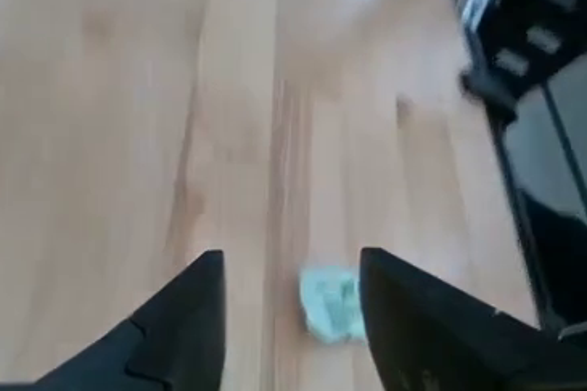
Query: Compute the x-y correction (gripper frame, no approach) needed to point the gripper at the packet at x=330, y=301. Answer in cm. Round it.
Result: right by 3 / down by 8
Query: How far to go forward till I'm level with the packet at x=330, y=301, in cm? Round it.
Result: 11
